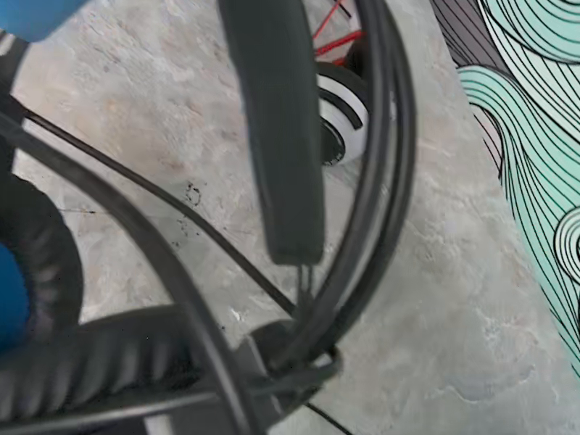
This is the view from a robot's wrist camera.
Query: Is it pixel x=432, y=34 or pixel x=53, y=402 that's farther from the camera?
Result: That would be pixel x=432, y=34.
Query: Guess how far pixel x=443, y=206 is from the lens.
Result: Looks like 60.3 centimetres.
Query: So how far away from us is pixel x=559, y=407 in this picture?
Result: 62.9 centimetres.
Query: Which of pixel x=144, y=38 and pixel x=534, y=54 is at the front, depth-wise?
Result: Pixel x=144, y=38 is in front.
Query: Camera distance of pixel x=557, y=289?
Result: 66.6 centimetres.
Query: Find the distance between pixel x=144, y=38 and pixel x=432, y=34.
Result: My estimate is 39.5 centimetres.
